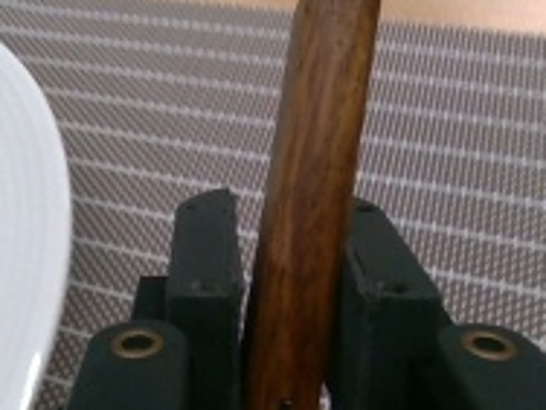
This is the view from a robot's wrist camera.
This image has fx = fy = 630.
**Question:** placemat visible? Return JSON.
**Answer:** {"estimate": true}

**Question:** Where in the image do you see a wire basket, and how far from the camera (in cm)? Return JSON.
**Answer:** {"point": null, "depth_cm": null}

